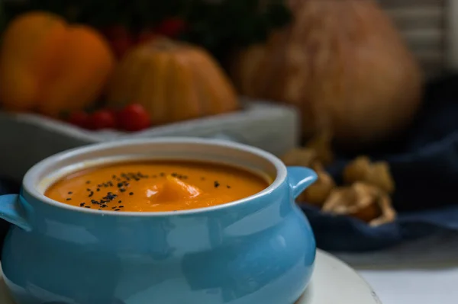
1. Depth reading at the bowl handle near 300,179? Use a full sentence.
Relative to the camera, the bowl handle near 300,179 sits at a depth of 461 mm.
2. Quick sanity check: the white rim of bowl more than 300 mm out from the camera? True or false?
true
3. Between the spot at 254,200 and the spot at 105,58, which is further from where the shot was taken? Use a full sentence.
Ranking the spot at 105,58 and the spot at 254,200 by depth, the farther comes out as the spot at 105,58.
